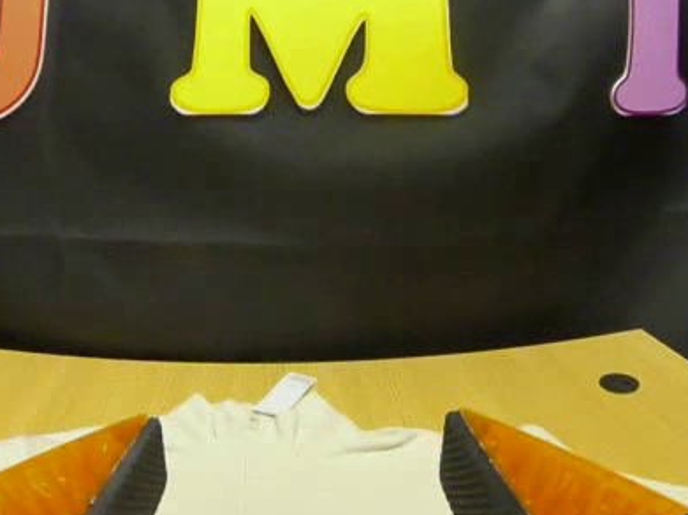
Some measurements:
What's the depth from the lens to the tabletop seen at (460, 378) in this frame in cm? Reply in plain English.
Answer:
64 cm from the camera.
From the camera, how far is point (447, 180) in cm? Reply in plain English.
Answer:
I'd estimate 65 cm.
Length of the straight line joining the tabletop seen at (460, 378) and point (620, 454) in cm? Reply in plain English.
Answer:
Somewhere around 22 cm.
